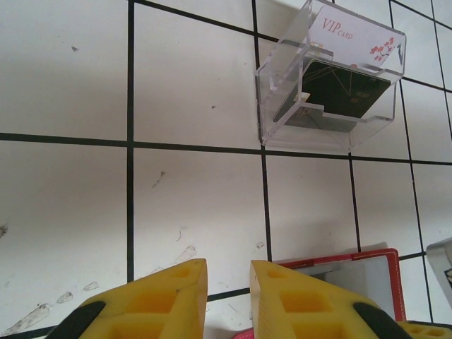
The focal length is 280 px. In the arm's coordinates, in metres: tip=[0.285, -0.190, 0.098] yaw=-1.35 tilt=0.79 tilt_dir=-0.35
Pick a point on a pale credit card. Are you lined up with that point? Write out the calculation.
Pale credit card: pixel (358, 42)
Going straight down, the gripper lands at: (157, 249)
Gap right in the picture ~ 0.126 m
Gap up in the picture ~ 0.148 m
Picture right, in the arm's axes = (cos(yaw), sin(yaw)) = (cos(-1.35), sin(-1.35)) = (0.219, -0.976)
Picture up, in the arm's axes = (-sin(yaw), cos(yaw)) = (0.976, 0.219)
Move = gap right * picture right + gap up * picture up = 0.126 * (0.219, -0.976) + 0.148 * (0.976, 0.219) = (0.172, -0.091) m
New position = tip + move = (0.285, -0.190) + (0.172, -0.091) = (0.457, -0.281) m
Length of the move = sqrt(0.172**2 + (-0.091)**2) = 0.195 m
Lined up (within 0.02 m)? 0.195 >= 0.02, so no
